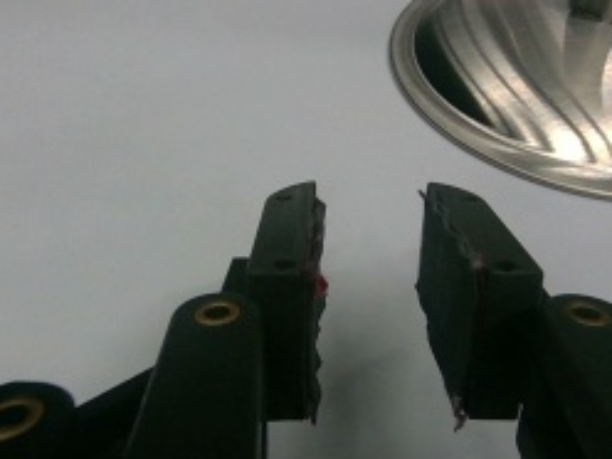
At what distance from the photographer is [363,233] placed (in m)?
0.149

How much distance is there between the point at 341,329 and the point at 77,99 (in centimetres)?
13.1

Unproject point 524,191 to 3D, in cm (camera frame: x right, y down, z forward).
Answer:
(6.4, -1.1, 15.6)

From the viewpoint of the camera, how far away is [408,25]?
8.12 inches

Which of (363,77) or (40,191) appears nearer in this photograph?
(40,191)

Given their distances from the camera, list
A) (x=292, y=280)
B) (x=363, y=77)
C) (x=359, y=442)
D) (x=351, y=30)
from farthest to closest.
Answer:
(x=351, y=30) → (x=363, y=77) → (x=359, y=442) → (x=292, y=280)

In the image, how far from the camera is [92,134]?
0.181 m

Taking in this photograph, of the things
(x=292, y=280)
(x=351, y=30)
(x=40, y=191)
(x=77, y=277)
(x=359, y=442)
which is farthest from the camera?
(x=351, y=30)

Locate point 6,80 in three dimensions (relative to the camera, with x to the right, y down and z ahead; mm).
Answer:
(-113, -57, 203)

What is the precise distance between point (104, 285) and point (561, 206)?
12.8 cm

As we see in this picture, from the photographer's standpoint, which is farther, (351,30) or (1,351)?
(351,30)

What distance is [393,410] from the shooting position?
0.384 feet

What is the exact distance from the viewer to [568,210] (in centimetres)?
15.0

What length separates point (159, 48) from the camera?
0.699 ft

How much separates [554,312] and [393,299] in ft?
0.218

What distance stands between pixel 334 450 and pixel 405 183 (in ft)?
0.262

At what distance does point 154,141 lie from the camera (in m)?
0.176

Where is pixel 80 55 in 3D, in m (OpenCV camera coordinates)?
(-0.089, -0.069, 0.212)

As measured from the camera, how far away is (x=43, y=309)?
138mm

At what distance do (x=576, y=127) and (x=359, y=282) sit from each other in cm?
8.8

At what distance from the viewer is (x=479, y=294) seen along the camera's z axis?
0.236ft

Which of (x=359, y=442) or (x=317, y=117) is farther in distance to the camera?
(x=317, y=117)

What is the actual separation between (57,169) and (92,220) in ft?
0.091
